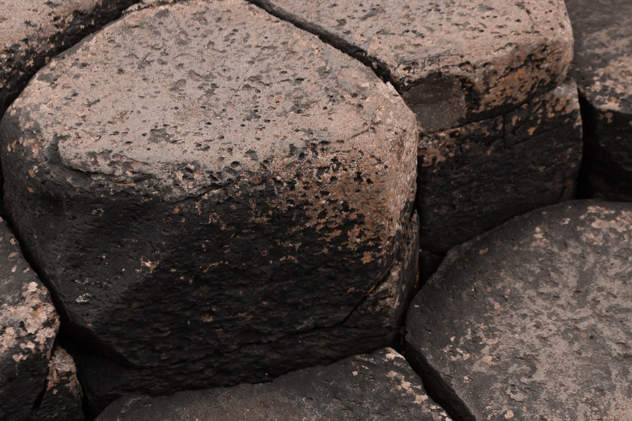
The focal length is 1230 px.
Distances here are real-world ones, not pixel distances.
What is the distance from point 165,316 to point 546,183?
798 millimetres

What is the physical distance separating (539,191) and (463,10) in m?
0.43

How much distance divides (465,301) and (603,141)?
43 centimetres

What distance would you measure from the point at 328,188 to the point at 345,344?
388mm

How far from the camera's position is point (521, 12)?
2163 millimetres

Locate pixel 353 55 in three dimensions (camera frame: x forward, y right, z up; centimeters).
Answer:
(212, 6, 27)

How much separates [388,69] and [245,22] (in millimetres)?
277

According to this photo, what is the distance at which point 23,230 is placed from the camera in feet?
6.95

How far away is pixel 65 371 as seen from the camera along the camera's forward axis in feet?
6.90

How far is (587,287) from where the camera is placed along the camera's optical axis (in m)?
2.28

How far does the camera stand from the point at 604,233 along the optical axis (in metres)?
2.36

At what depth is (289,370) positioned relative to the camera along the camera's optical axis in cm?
222

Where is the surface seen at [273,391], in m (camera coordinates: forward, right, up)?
(2.19, -0.07, -0.32)

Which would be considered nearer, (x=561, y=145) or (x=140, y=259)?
(x=140, y=259)

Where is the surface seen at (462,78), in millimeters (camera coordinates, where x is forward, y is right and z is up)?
(2096, 251, 227)

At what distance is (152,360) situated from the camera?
2135 millimetres

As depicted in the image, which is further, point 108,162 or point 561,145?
point 561,145

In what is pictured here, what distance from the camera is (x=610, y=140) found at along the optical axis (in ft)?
7.81

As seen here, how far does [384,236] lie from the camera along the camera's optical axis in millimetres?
2046

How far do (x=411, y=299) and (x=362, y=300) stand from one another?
0.67 feet
